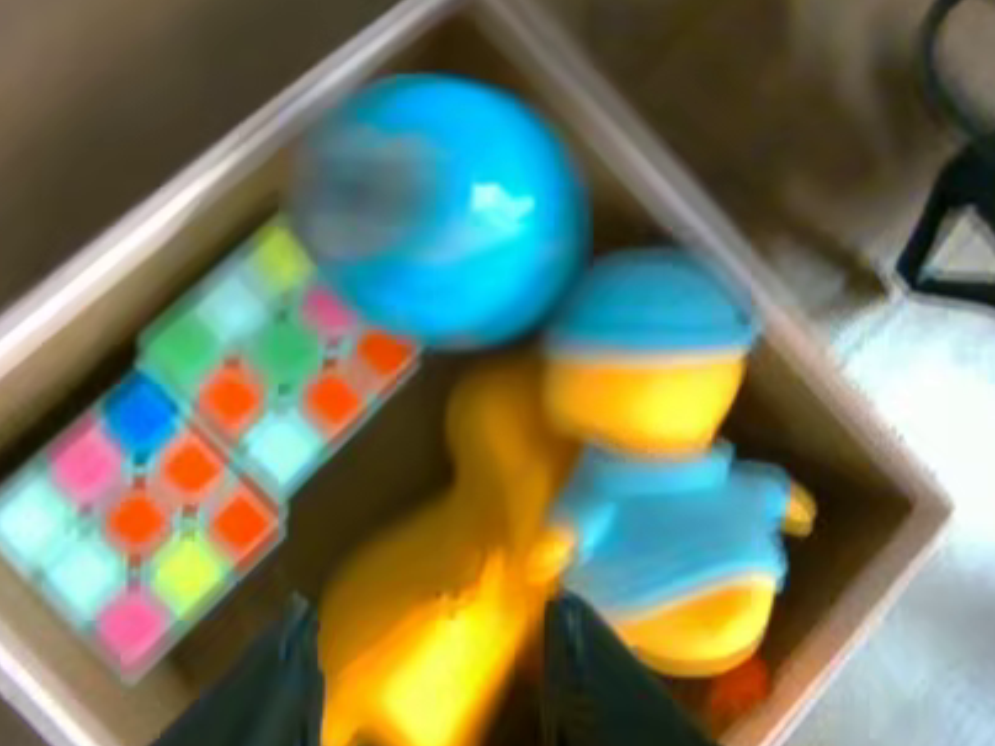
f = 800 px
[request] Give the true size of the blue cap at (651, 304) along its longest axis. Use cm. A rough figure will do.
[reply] 5 cm.
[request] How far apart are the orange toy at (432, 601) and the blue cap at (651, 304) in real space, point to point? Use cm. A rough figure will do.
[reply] 10 cm.
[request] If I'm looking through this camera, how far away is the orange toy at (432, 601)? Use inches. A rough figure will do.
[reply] 8 in.
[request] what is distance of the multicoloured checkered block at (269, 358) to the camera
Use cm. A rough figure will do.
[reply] 22 cm.
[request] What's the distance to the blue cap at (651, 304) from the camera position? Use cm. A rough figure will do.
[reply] 19 cm.
